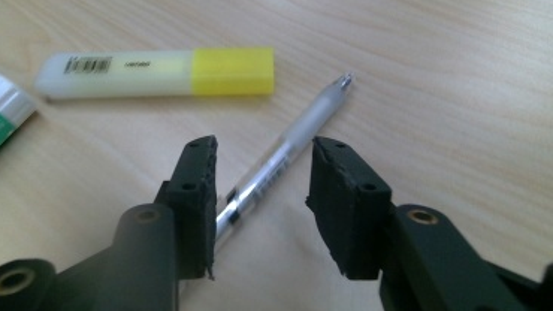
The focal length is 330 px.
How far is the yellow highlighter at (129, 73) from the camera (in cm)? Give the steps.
True size: about 11.8 cm
Edge pixels: (37, 76), (272, 70)
Apparent size = sqrt((272 - 37)^2 + (76 - 70)^2) = 235 px
Depth = focal length * true size / apparent size = 330 * 11.8 / 235 = 16.6 cm
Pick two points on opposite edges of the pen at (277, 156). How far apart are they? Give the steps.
True size: about 1.1 cm
Edge pixels: (269, 149), (287, 165)
Apparent size = sqrt((287 - 269)^2 + (165 - 149)^2) = 24 px
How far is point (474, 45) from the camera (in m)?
0.177
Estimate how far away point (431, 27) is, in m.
0.185
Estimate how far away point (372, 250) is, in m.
0.073
